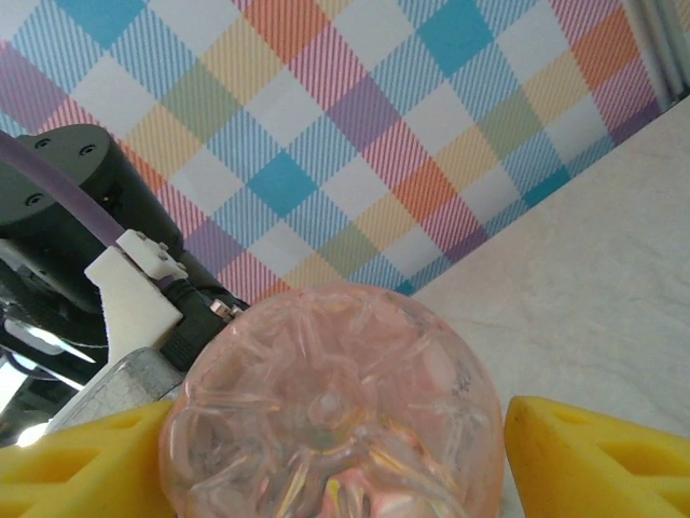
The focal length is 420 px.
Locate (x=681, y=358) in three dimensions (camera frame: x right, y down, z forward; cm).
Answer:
(34.7, 10.0, 42.6)

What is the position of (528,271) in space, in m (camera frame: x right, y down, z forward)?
(0.282, 0.016, 0.630)

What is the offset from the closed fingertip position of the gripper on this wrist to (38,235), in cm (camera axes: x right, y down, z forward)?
(-11.4, -4.4, 6.3)

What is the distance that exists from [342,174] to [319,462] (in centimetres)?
65.8

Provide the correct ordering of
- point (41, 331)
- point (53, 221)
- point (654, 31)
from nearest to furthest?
point (53, 221) < point (41, 331) < point (654, 31)

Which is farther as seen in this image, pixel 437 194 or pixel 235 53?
pixel 437 194

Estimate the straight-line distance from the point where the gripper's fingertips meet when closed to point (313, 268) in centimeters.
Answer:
70.5

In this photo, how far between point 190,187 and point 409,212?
1.232 feet

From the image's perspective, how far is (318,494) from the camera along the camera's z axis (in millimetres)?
71

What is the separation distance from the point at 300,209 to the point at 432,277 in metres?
0.30

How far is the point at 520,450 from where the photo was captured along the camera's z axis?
0.09 metres

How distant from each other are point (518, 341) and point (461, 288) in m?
0.15

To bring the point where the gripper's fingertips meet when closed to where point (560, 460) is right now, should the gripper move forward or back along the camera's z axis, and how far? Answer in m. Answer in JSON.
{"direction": "back", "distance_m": 0.022}

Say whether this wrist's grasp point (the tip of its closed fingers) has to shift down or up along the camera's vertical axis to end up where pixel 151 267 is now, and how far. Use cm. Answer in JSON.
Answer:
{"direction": "up", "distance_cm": 3.2}

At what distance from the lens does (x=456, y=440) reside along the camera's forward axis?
0.254 ft

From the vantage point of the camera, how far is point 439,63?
2.083 ft

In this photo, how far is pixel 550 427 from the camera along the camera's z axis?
0.244 ft

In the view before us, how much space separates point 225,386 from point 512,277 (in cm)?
63.0

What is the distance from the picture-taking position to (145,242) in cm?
16.3

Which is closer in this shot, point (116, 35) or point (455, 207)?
point (116, 35)

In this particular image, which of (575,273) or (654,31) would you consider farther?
(654,31)

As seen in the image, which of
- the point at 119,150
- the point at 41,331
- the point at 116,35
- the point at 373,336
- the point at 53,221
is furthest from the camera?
the point at 116,35

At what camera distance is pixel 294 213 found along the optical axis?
733 millimetres

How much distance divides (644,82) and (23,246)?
865 mm

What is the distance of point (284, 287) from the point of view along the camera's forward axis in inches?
31.86

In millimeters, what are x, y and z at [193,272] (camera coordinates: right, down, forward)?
(-72, 6, 209)

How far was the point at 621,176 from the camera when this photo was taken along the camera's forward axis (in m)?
0.63
